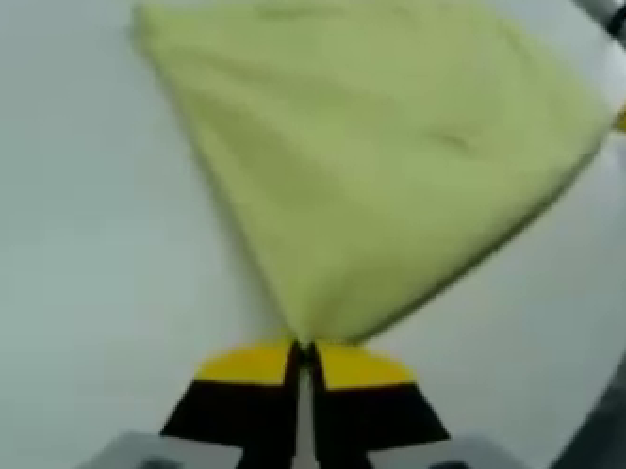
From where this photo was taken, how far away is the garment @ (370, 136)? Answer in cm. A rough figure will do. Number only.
20
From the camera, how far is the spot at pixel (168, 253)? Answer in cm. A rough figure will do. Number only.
14
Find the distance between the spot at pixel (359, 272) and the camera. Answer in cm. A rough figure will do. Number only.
15
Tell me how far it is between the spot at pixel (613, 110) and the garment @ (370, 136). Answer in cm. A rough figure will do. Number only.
38
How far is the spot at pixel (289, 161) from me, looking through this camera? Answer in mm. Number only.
176
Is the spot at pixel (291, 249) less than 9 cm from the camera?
no
